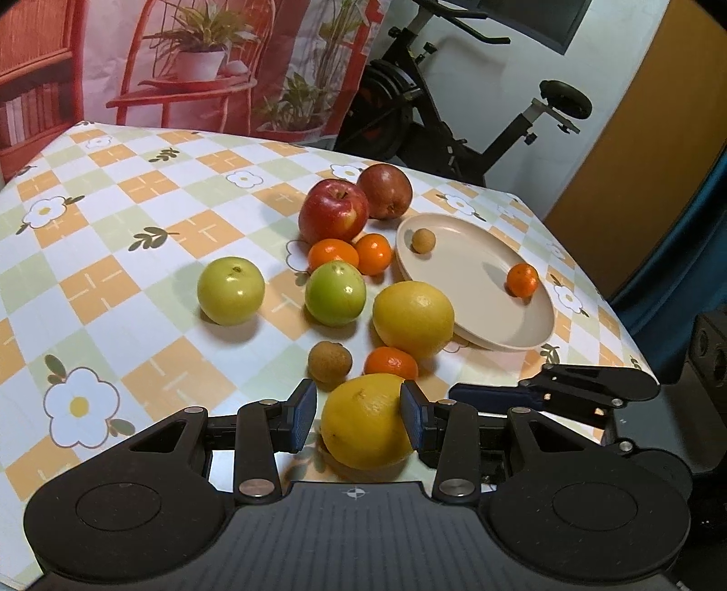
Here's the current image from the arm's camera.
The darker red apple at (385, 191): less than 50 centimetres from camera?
yes
